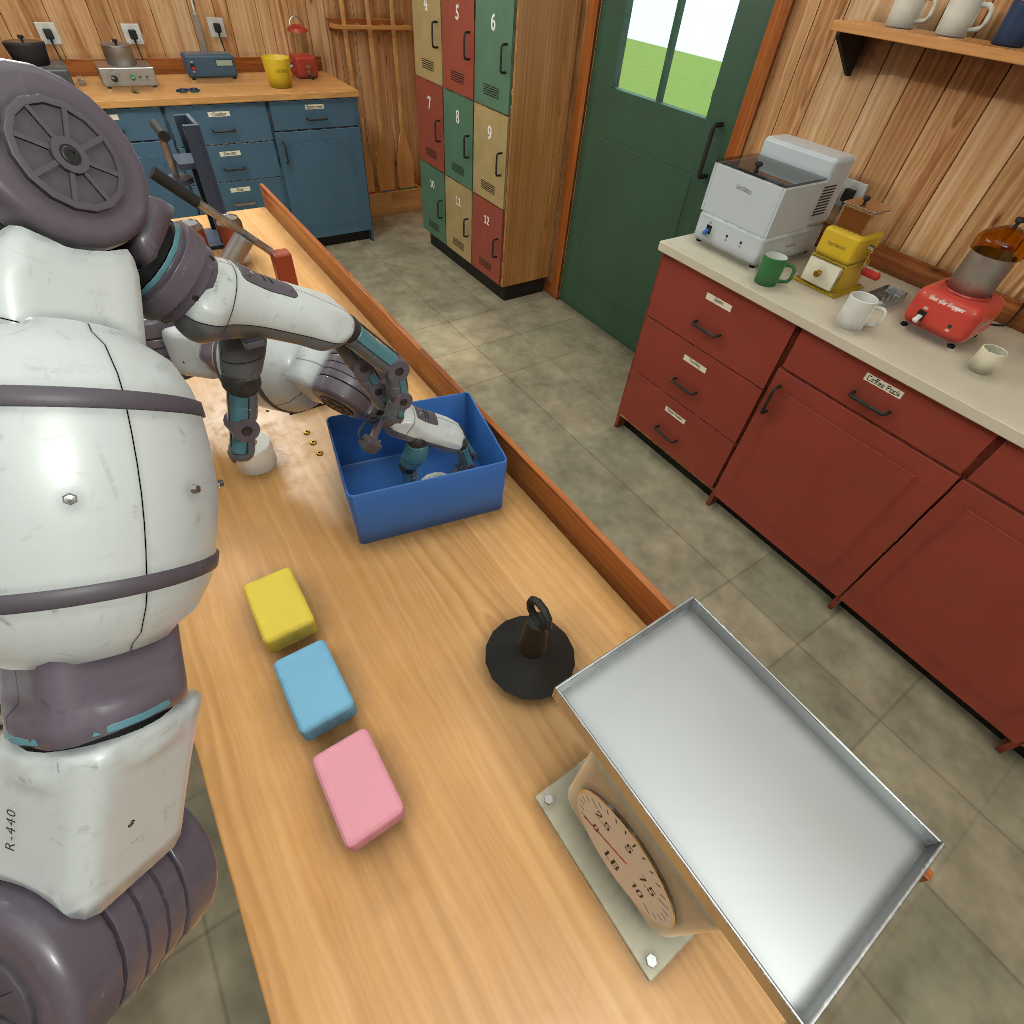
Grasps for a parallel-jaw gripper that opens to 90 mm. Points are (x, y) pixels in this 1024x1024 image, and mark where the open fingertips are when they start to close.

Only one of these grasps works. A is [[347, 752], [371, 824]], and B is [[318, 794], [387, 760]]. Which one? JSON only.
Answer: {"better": "B", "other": "too_narrow"}

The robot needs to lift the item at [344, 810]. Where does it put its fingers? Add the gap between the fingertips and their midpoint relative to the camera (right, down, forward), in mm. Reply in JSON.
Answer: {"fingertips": [[322, 813], [394, 767]], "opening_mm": 90, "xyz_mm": [-180, 329, 608]}

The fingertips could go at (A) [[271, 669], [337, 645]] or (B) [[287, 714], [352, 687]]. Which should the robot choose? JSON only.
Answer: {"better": "B", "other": "off_balance"}

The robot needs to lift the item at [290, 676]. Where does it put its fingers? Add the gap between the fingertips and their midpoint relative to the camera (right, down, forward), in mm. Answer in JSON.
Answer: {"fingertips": [[282, 710], [349, 674]], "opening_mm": 90, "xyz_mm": [-258, 238, 681]}

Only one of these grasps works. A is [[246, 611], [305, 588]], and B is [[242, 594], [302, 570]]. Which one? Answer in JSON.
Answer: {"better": "A", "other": "off_balance"}

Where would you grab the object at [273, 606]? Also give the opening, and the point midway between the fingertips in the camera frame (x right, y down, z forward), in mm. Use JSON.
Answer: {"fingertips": [[250, 627], [312, 599]], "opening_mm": 90, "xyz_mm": [-336, 148, 753]}

